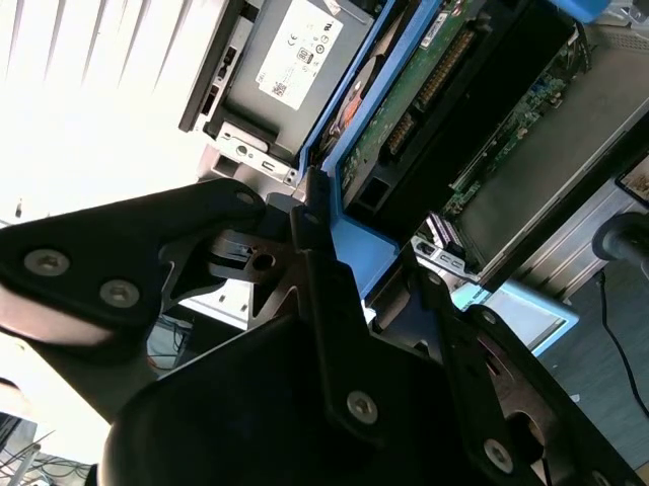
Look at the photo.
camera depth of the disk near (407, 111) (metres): 0.126
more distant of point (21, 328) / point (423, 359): point (423, 359)
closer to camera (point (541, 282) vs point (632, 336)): point (541, 282)
